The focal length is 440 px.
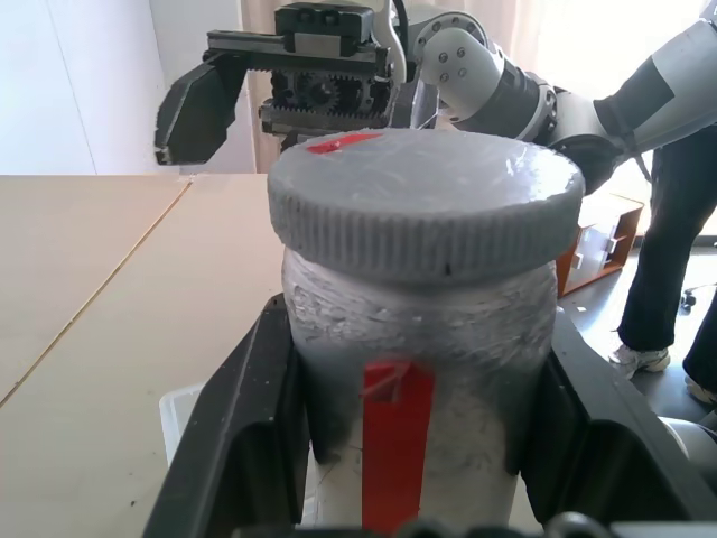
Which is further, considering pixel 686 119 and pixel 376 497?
pixel 686 119

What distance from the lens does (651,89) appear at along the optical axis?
0.29m

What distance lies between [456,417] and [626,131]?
321mm

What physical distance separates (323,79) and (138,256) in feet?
1.23

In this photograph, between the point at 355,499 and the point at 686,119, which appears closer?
the point at 355,499

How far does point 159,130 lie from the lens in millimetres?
135

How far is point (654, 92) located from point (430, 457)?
1.068 ft

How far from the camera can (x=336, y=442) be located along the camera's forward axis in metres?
0.07

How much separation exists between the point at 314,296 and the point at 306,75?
0.471 feet

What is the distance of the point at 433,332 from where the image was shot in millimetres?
59

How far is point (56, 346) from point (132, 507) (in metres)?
0.18

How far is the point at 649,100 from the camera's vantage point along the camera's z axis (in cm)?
29.5

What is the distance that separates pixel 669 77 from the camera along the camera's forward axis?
0.28 metres

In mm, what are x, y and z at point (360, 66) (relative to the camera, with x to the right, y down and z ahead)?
(0, -80, 172)

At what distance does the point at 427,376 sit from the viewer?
0.06m

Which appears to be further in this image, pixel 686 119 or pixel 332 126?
pixel 686 119

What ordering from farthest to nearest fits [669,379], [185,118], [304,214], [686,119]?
[669,379]
[686,119]
[185,118]
[304,214]

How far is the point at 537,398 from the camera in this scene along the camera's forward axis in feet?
0.23

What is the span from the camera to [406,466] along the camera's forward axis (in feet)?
0.23

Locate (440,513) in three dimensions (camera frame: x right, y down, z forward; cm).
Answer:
(1.4, 4.1, 7.4)

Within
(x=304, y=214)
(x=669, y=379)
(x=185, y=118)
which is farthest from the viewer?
(x=669, y=379)

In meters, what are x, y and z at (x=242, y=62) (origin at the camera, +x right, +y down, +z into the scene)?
(-0.047, -0.082, 0.173)
